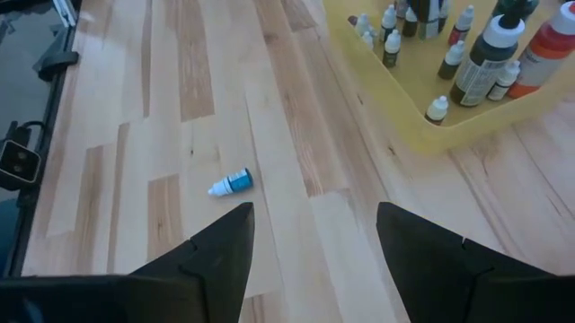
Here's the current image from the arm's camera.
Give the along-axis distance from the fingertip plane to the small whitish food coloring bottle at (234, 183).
around 19 cm
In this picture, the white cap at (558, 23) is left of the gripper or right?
right
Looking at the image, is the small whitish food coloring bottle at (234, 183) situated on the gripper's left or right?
left
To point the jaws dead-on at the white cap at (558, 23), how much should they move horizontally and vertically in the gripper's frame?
23 cm right / 8 cm up
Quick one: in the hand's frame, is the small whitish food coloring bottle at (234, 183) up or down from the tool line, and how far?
7 cm down
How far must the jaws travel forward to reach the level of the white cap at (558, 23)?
around 19 cm
